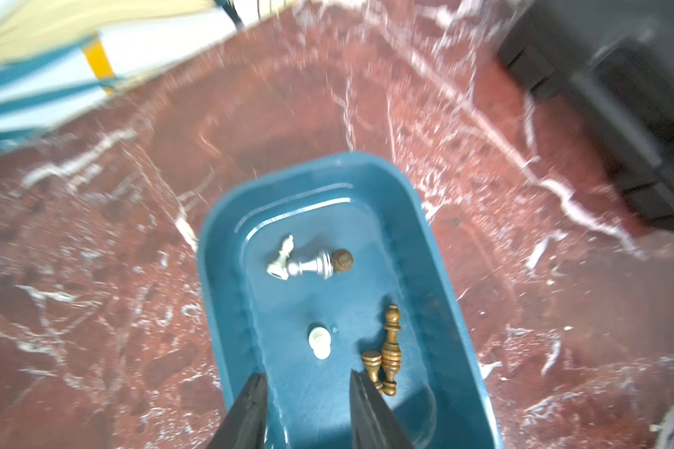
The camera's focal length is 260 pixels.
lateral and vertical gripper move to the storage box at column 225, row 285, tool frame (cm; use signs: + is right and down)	-6.5, 4.0
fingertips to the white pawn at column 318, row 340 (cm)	13.8
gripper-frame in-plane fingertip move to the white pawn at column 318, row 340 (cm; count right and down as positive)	0.9, 9.2
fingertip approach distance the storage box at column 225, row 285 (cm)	10.7
